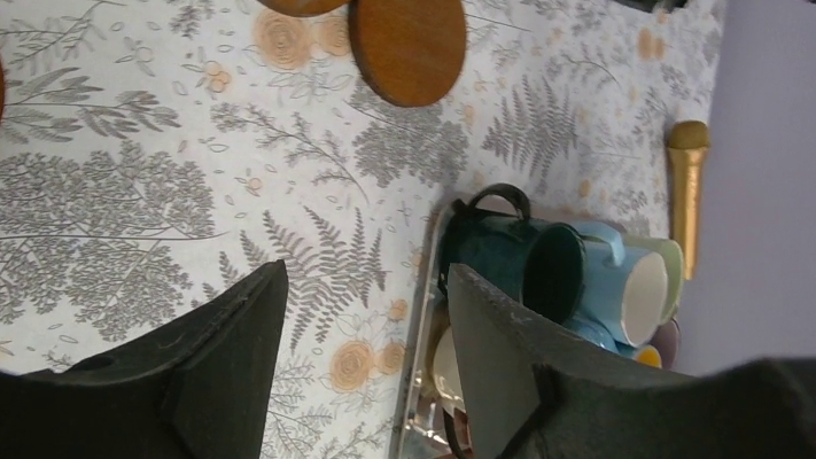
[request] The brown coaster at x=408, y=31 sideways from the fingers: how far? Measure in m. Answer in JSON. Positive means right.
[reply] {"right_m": 0.028}
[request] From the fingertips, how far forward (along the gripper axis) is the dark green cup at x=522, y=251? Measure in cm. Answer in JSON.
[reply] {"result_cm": 12.4}
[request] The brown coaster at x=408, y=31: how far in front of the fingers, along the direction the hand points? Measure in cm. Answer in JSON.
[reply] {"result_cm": 24.5}
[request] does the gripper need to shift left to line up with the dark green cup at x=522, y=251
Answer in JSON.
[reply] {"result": false}
